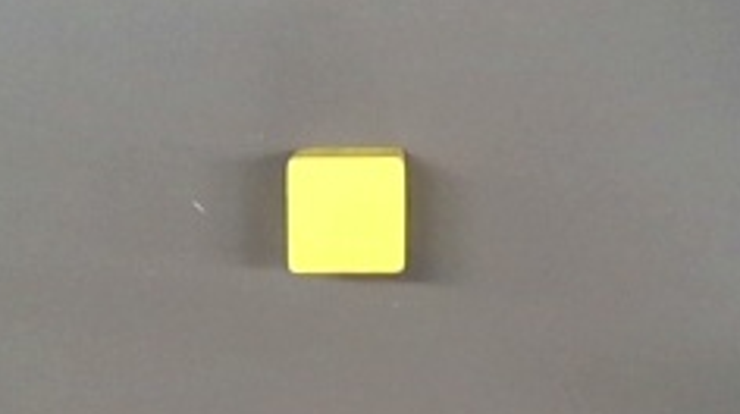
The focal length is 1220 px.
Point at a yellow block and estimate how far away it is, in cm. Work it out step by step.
Pixel: (346, 192)
Endpoints: (346, 148), (346, 274)
Size in pixels = 274 - 148 = 126 px
Physical size ~ 5.3 cm
Distance from the camera = focal length * physical size / size in pixels = 1220 * 5.3 / 126 = 51.3 cm
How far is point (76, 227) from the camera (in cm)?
57.0
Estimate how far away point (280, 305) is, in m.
0.571
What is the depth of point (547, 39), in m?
0.545
